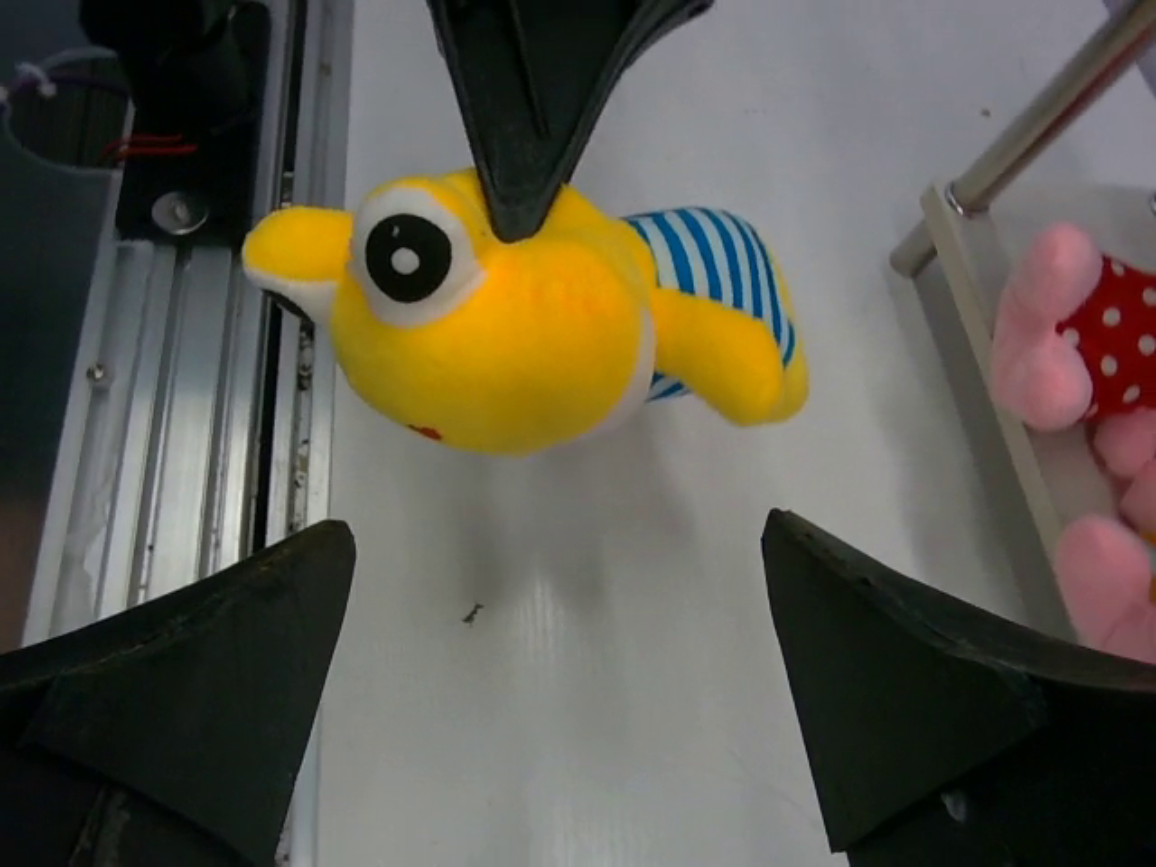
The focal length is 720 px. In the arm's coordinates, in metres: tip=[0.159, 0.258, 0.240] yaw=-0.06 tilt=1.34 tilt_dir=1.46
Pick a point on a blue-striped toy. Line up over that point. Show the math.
Blue-striped toy: at (499, 347)
Spot straight below the gripper: (472, 677)
Gap right in the image ≈ -0.012 m (measured parallel to the ground, though from here the point appears right of the landing spot)
Gap up in the image ≈ 0.063 m
Image right, in the arm's axes = (cos(yaw), sin(yaw)) = (cos(-0.06), sin(-0.06)) = (0.998, -0.060)
Image up, in the arm's axes = (-sin(yaw), cos(yaw)) = (0.060, 0.998)
Move = gap right × image right + gap up × image up = -0.012 × (0.998, -0.060) + 0.063 × (0.060, 0.998) = (-0.008, 0.064) m
New position = tip + move = (0.159, 0.258) + (-0.008, 0.064) = (0.151, 0.322) m
Distance to move = √((-0.008)² + 0.064²) = 0.064 m
Lined up to begin with (within 0.02 m)? 0.064 ≥ 0.02, so no
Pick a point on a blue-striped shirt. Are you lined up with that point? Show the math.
Blue-striped shirt: at (708, 251)
Spot straight below the gripper: (472, 677)
Gap right in the image ≈ 0.060 m
Gap up in the image ≈ 0.119 m
Image right, in the arm's axes = (cos(yaw), sin(yaw)) = (cos(-0.06), sin(-0.06)) = (0.998, -0.060)
Image up, in the arm's axes = (-sin(yaw), cos(yaw)) = (0.060, 0.998)
Move = gap right × image right + gap up × image up = 0.060 × (0.998, -0.060) + 0.119 × (0.060, 0.998) = (0.067, 0.115) m
New position = tip + move = (0.159, 0.258) + (0.067, 0.115) = (0.226, 0.373) m
Distance to move = √(0.067² + 0.115²) = 0.133 m
Lined up (within 0.02 m)? 0.133 ≥ 0.02, so no
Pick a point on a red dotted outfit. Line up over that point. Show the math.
Red dotted outfit: at (1109, 329)
Spot straight below the gripper: (472, 677)
Gap right in the image ≈ 0.280 m
Gap up in the image ≈ 0.144 m
Image right, in the arm's axes = (cos(yaw), sin(yaw)) = (cos(-0.06), sin(-0.06)) = (0.998, -0.060)
Image up, in the arm's axes = (-sin(yaw), cos(yaw)) = (0.060, 0.998)
Move = gap right × image right + gap up × image up = 0.280 × (0.998, -0.060) + 0.144 × (0.060, 0.998) = (0.288, 0.127) m
New position = tip + move = (0.159, 0.258) + (0.288, 0.127) = (0.447, 0.385) m
Distance to move = √(0.288² + 0.127²) = 0.315 m
Lined up to begin with (within 0.02 m)? 0.315 ≥ 0.02, so no
